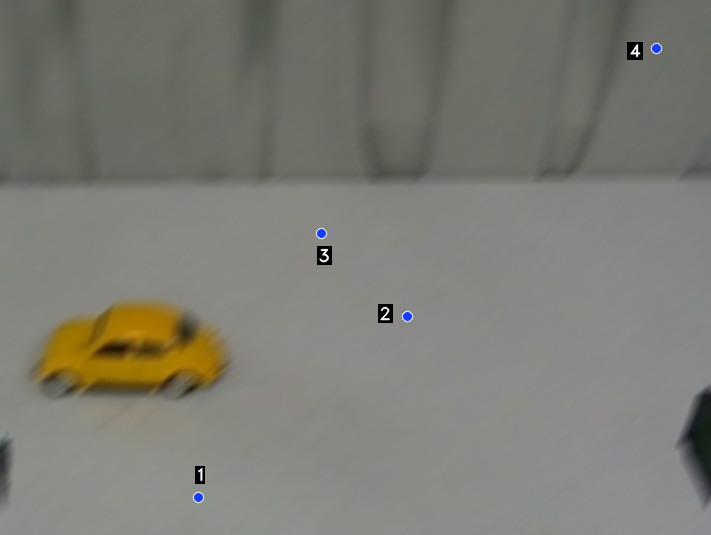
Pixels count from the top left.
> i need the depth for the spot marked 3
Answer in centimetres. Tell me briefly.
Depth: 65.8 cm.
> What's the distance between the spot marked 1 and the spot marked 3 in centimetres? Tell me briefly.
They're about 28.0 cm apart.
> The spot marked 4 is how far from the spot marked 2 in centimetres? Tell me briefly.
Looks like 26.5 cm.
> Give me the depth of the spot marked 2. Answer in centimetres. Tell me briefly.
The depth is 57.4 cm.
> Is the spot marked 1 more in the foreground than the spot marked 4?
Yes
